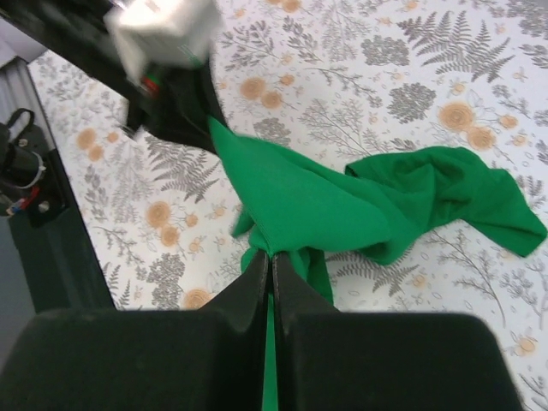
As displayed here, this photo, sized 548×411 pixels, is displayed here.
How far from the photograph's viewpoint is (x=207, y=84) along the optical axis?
0.27 m

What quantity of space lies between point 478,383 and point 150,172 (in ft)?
1.77

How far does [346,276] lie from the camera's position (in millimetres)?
403

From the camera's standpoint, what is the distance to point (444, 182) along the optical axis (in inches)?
14.58

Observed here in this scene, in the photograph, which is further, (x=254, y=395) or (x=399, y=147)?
(x=399, y=147)

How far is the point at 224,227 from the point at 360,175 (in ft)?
0.63

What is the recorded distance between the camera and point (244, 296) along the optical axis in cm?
8.8

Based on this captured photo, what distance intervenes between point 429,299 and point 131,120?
1.163 ft

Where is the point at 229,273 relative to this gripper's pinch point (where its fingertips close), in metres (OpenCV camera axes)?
(-0.058, 0.065, 0.293)

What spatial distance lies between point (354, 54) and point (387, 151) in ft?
0.54

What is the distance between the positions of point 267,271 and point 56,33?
0.805 feet

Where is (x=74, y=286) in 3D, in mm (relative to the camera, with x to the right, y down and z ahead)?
(-298, 115, 497)

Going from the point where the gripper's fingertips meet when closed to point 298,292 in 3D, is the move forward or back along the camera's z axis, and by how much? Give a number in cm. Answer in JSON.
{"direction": "back", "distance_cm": 5.7}

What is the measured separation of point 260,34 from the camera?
54.1cm

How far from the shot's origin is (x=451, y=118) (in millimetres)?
424

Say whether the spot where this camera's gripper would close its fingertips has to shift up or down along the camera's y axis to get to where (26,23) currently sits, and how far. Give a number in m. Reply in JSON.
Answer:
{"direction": "up", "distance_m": 0.151}

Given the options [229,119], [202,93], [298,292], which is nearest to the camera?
[298,292]

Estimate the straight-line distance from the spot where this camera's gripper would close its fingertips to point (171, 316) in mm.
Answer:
116

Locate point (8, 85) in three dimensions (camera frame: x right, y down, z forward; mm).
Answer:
(-538, -252, 675)

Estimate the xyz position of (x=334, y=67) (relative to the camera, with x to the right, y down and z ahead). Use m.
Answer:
(0.088, -0.208, 0.489)

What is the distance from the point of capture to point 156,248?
48.0 cm

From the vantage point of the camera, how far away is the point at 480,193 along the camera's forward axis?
13.99 inches

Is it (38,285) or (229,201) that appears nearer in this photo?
(229,201)

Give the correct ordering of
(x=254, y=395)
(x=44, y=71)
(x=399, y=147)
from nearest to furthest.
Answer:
(x=254, y=395) → (x=399, y=147) → (x=44, y=71)

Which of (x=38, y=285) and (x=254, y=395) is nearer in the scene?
(x=254, y=395)

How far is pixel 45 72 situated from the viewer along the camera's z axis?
65.5 centimetres

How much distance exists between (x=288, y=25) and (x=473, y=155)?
1.137ft
